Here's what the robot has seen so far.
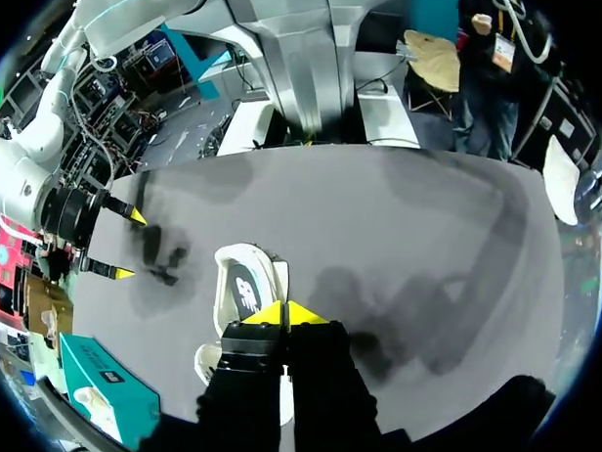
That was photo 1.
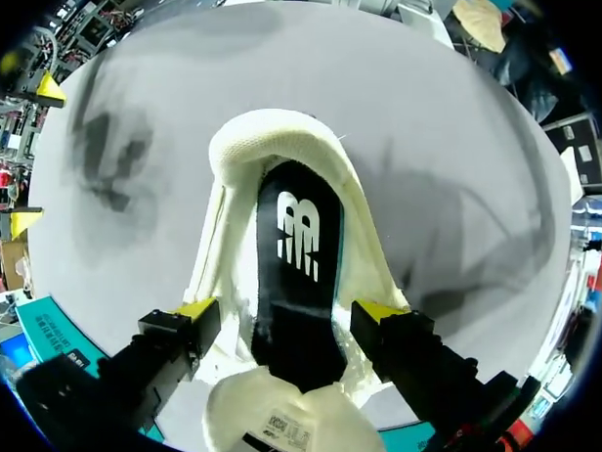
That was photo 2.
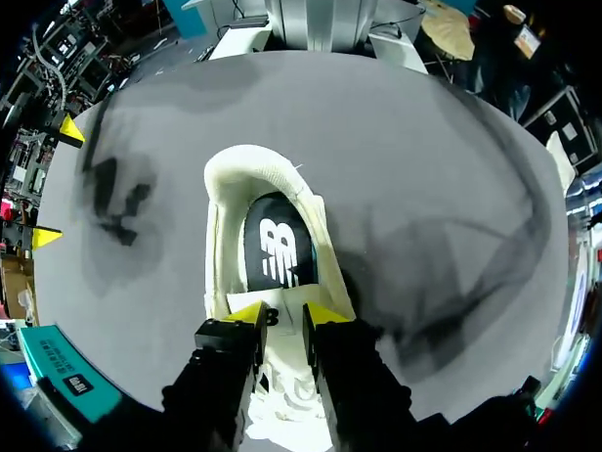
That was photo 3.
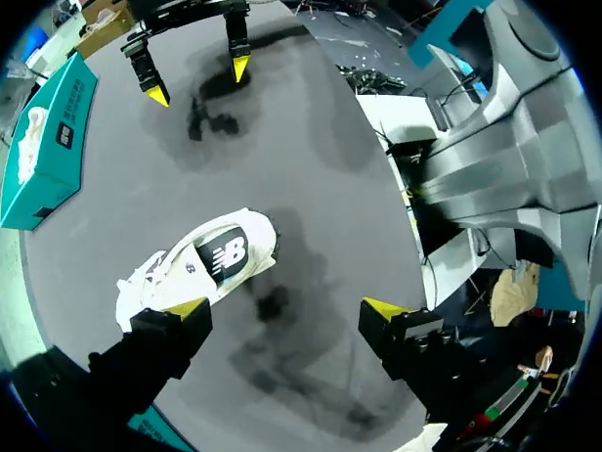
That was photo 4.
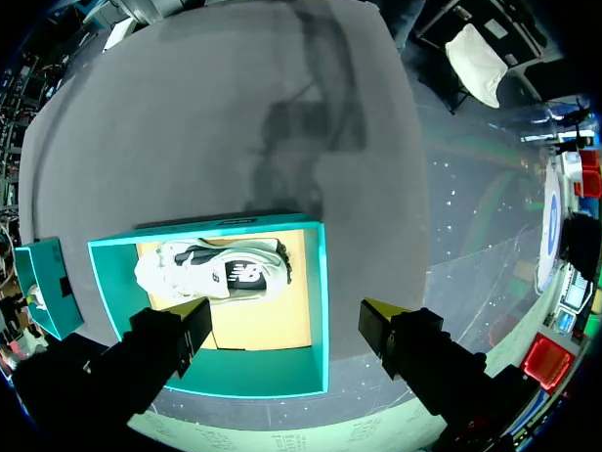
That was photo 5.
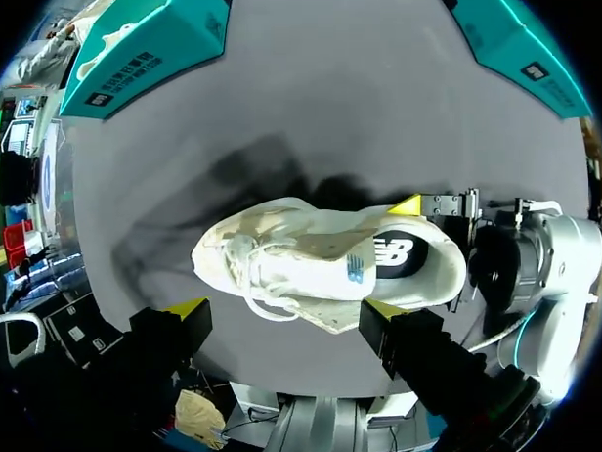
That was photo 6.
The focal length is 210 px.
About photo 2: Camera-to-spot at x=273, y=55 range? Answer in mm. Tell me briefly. About 167 mm.
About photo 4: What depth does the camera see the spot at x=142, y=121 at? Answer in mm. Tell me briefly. I'd estimate 273 mm.
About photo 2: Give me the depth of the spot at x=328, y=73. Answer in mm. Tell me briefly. I'd estimate 168 mm.
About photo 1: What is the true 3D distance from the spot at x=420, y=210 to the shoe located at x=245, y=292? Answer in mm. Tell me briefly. About 327 mm apart.
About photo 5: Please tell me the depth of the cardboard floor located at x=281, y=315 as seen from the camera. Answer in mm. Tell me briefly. About 386 mm.
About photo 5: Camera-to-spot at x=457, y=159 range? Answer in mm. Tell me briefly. Maybe 1186 mm.
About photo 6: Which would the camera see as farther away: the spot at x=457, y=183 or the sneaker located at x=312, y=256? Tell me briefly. It's the spot at x=457, y=183.
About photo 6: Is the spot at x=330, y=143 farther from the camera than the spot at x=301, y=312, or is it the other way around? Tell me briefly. The more distant is the spot at x=330, y=143.
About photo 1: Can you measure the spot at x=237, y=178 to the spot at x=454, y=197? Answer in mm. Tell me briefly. Just about 468 mm.
